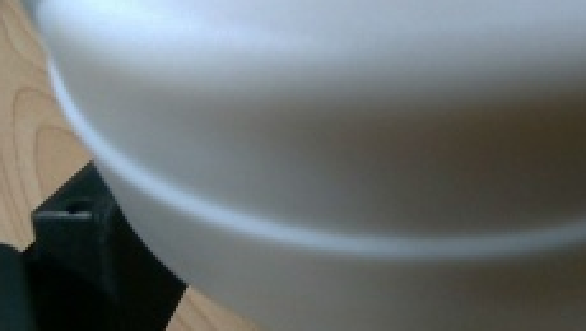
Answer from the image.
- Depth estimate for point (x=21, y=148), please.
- 20.8cm.
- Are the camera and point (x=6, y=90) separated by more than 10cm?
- Yes.
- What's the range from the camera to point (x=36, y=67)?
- 23.8cm.
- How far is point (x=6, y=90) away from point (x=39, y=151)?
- 4.4cm.
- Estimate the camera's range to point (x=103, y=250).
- 7.1cm.
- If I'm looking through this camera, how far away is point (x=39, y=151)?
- 20.5cm.
